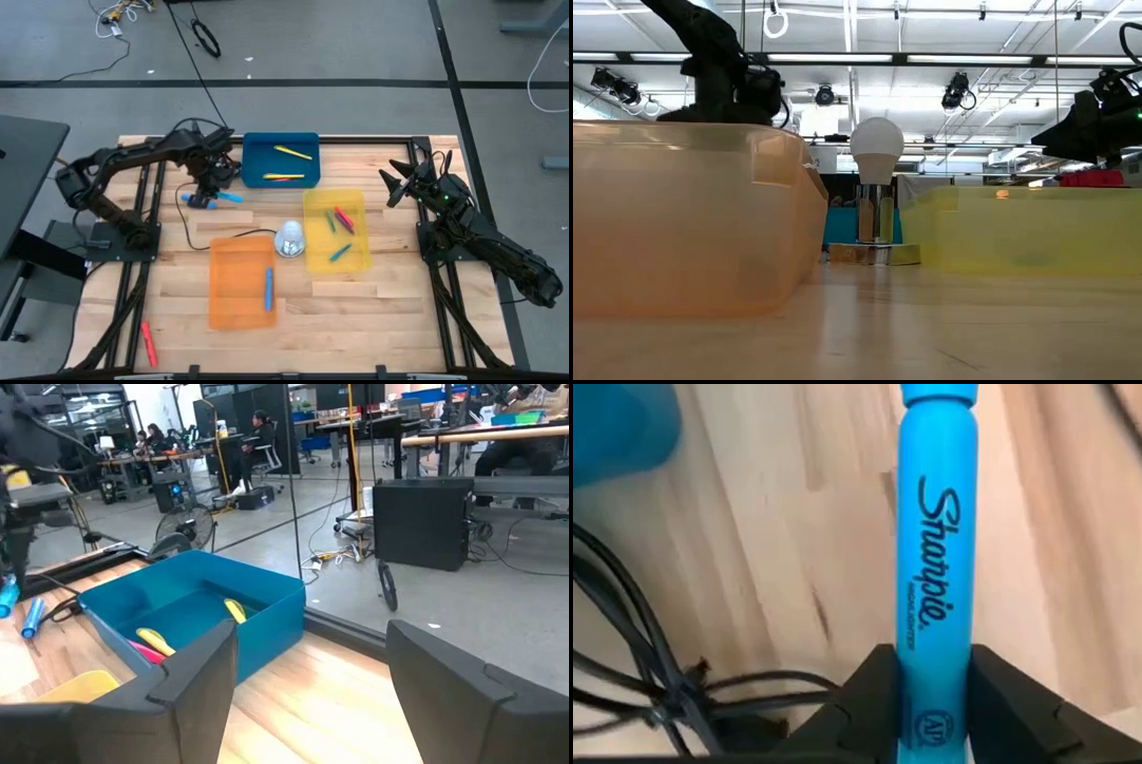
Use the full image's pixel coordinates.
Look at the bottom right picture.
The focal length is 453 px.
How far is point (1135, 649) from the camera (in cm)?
19.8
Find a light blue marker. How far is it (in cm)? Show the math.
Pixel: (930, 545)
Edges: (897, 586), (973, 587)
Size in pixels = √((973 - 897)² + (587 - 586)²) = 76 px
True size ≈ 1.5 cm
Depth = focal length · true size / size in pixels = 453 · 1.5 / 76 = 8.9 cm
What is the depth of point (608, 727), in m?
0.151
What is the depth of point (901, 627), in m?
0.092
